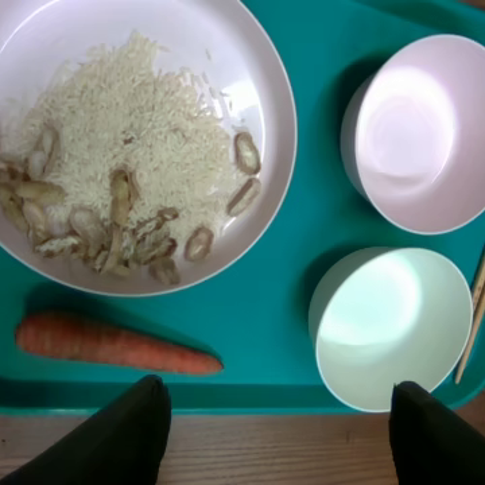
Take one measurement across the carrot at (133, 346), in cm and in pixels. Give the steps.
Real size ≈ 12.3 cm
Edges: (16, 329), (216, 358)
Apparent size = √((216 - 16)² + (358 - 329)²) = 202 px
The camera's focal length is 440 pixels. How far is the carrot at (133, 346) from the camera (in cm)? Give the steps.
Depth = focal length × real size / apparent size = 440 × 12.3 / 202 = 26.8 cm
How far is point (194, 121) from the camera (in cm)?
25.8
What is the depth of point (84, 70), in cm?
23.6
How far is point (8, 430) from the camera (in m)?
0.279
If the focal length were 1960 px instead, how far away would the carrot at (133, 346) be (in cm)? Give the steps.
Depth = focal length × real size / apparent size = 1960 × 12.3 / 202 = 119.3 cm
